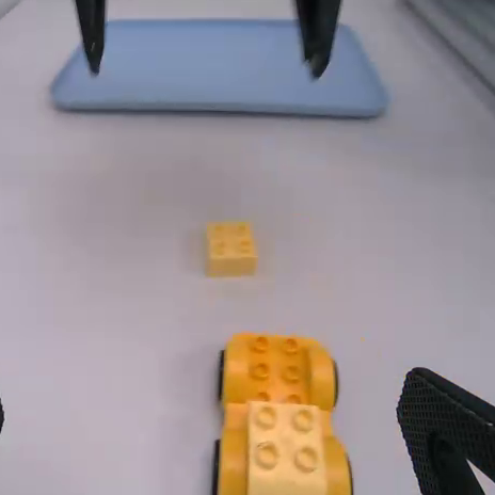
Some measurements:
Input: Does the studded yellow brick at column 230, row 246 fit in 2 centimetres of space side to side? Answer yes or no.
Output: No.
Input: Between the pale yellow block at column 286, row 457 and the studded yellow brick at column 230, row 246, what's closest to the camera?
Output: The pale yellow block.
